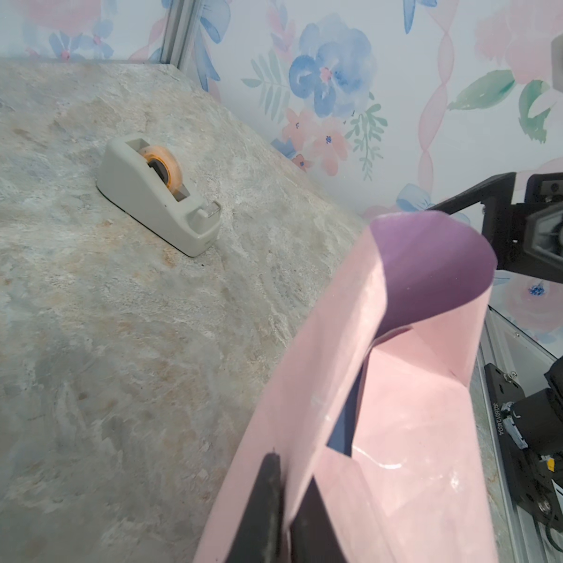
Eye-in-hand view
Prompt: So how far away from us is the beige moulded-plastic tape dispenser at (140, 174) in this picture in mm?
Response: about 288 millimeters

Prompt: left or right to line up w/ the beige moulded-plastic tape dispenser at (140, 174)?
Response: left

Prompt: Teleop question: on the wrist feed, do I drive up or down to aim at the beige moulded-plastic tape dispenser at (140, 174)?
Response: up

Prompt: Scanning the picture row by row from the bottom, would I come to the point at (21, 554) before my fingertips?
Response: yes

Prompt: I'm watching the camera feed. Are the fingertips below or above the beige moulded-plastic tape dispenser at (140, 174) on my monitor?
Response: below

